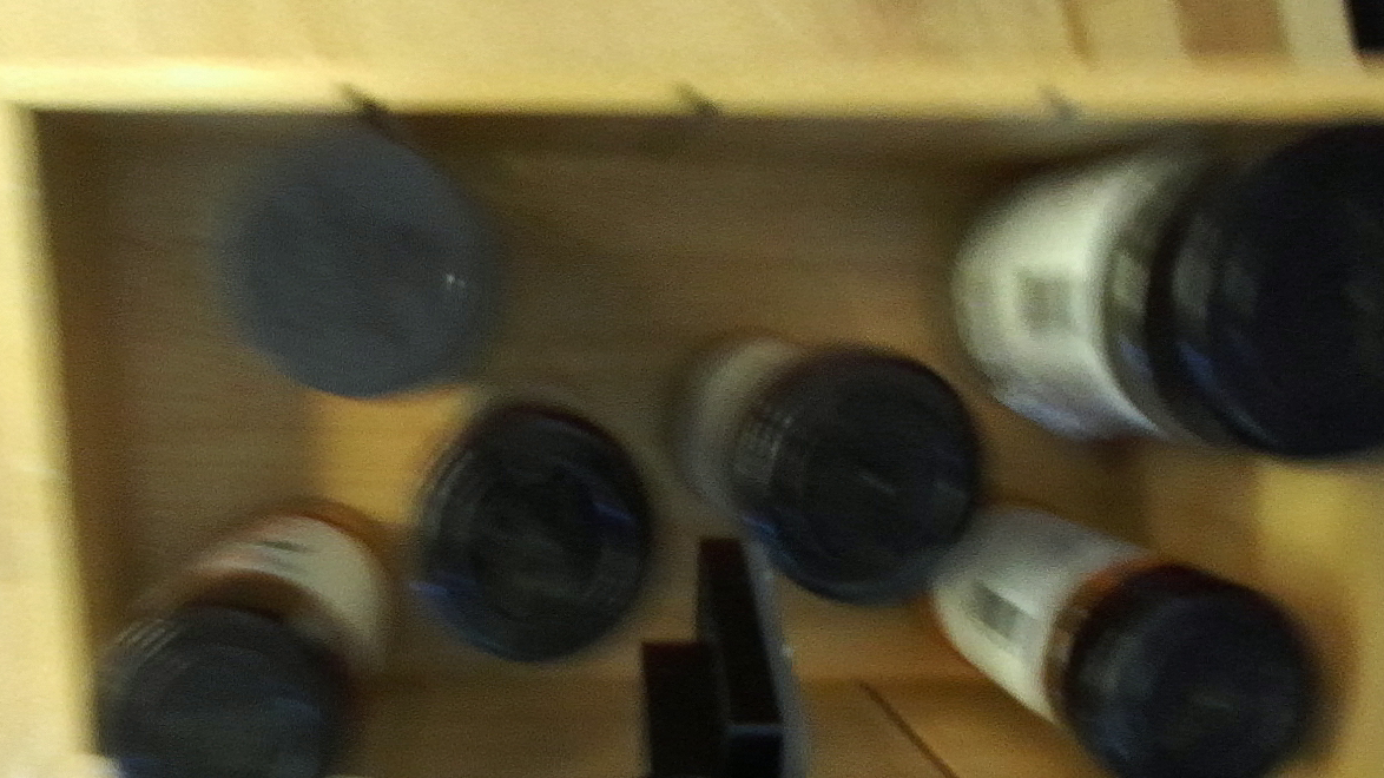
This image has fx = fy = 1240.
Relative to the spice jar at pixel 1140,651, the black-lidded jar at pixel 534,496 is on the left in the image.
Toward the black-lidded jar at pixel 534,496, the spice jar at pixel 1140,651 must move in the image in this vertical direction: up.
